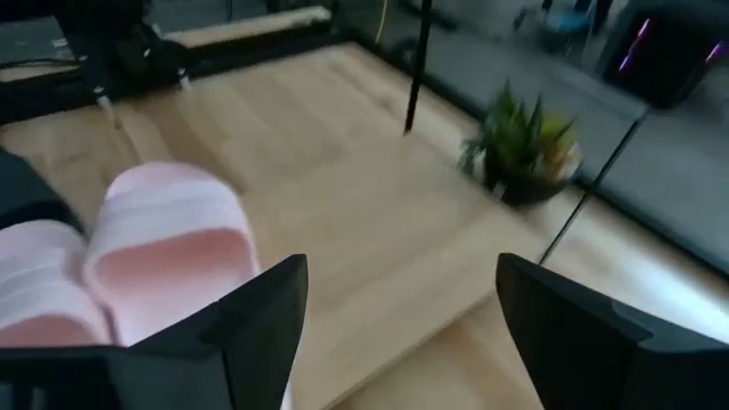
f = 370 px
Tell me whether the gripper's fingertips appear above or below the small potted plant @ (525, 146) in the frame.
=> Below
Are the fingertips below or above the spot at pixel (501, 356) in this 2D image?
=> Above
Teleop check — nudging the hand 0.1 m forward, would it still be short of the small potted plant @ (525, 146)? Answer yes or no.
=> Yes
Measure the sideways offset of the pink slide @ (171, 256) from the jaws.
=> Left by 0.137 m
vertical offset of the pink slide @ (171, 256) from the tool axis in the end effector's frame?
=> Down by 0.056 m
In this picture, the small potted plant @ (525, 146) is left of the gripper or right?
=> Right
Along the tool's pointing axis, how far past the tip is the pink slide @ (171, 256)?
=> Around 0.110 m
